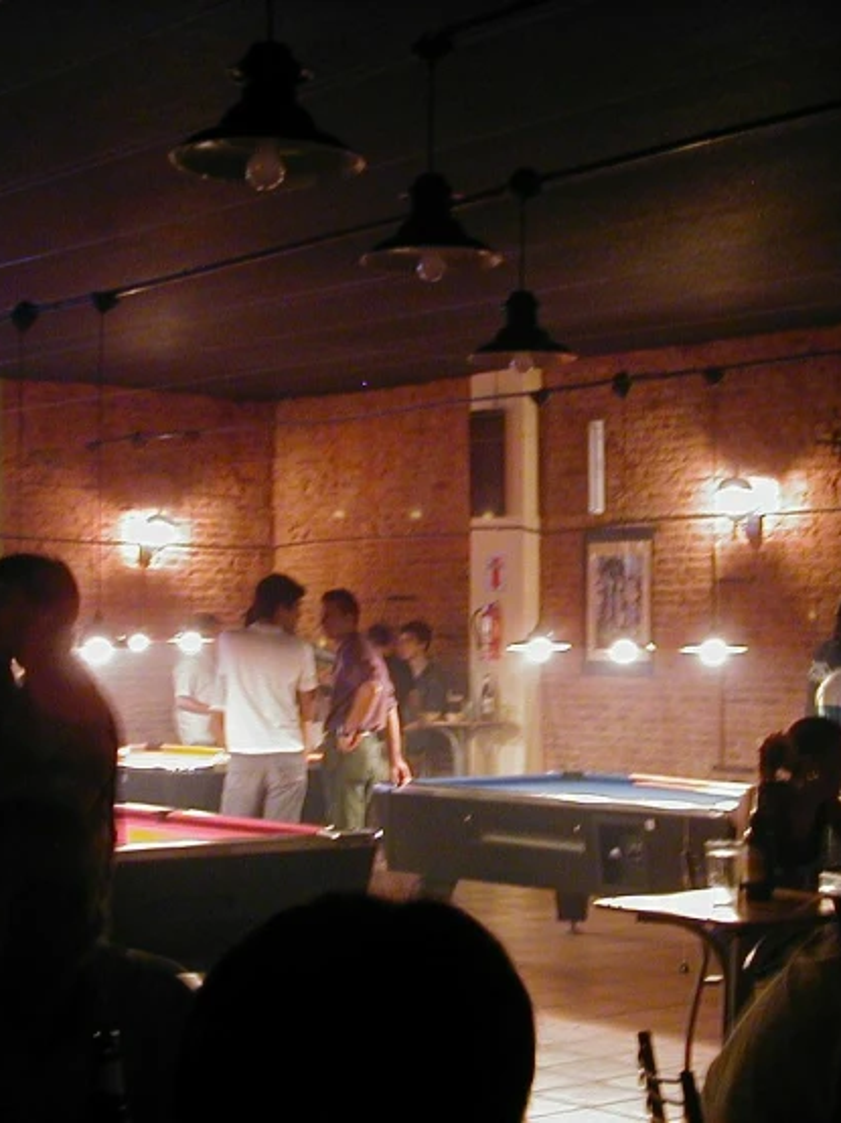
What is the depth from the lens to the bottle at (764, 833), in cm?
530.9
